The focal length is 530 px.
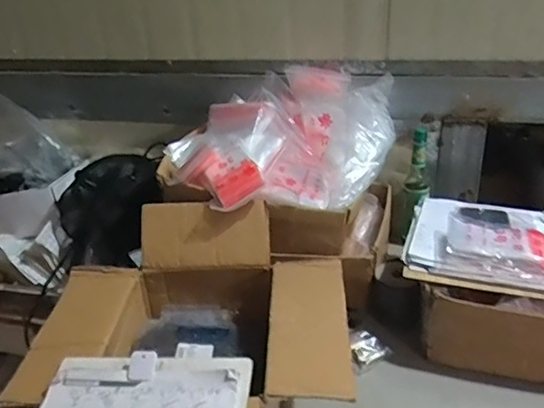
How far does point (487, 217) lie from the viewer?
856mm

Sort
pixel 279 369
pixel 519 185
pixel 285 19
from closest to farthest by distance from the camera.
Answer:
pixel 279 369 → pixel 285 19 → pixel 519 185

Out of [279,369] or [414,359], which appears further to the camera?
[414,359]

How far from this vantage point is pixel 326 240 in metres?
0.825

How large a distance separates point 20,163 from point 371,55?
0.770 m

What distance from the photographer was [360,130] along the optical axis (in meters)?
0.883

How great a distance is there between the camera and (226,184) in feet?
2.620

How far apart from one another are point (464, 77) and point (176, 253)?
582mm

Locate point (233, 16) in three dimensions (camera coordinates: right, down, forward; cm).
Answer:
(-7.3, -35.2, 99.2)

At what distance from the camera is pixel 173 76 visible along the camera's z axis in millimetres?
1061

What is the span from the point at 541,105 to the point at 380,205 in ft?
1.111

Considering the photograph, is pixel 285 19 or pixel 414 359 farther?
pixel 285 19

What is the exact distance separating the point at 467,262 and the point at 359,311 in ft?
0.674

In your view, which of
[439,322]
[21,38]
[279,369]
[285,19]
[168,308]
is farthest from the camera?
[21,38]

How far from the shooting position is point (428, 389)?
739mm

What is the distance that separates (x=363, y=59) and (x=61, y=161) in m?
0.680

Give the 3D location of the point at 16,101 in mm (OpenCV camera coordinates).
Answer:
(-571, -231, 1180)

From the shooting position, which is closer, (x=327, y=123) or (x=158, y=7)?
(x=327, y=123)

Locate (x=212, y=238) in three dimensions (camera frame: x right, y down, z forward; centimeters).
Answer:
(-9.1, 5.2, 80.4)

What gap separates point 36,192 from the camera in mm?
1047

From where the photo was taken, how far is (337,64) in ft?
3.207

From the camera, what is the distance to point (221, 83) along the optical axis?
103.3 cm

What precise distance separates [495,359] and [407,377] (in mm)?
123
